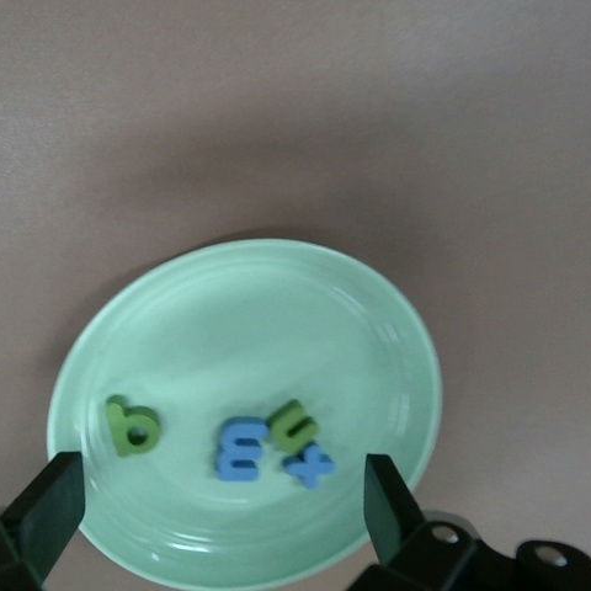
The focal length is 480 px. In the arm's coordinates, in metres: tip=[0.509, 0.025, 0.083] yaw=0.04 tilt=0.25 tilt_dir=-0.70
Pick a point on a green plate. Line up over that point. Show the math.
Green plate: pixel (250, 369)
Going straight down, the gripper lands at: (201, 376)
Error right in the picture ~ 0.026 m
Error up in the picture ~ 0.001 m
Picture right, in the arm's axes = (cos(yaw), sin(yaw)) = (cos(0.04), sin(0.04)) = (0.999, 0.040)
Picture up, in the arm's axes = (-sin(yaw), cos(yaw)) = (-0.040, 0.999)
Move = error right * picture right + error up * picture up = 0.026 * (0.999, 0.040) + 0.001 * (-0.040, 0.999) = (0.026, 0.002) m
Target = tip + move = (0.509, 0.025) + (0.026, 0.002) = (0.535, 0.027) m
Distance to move = sqrt(0.026**2 + 0.002**2) = 0.026 m
Lined up to begin with (within 0.02 m)? 0.026 >= 0.02, so no
